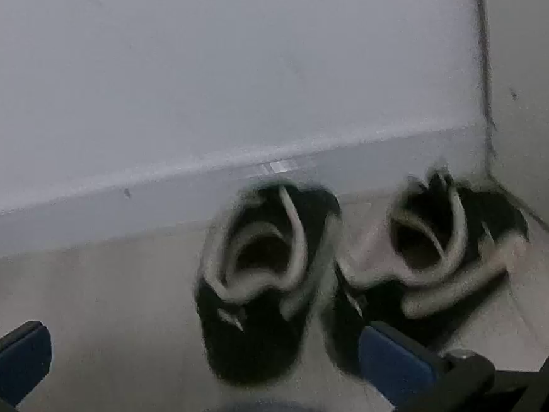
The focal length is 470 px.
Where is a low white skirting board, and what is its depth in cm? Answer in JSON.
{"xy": [362, 164], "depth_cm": 47.3}
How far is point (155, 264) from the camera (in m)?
0.452
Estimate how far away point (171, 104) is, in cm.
46.1
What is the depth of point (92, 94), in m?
0.456
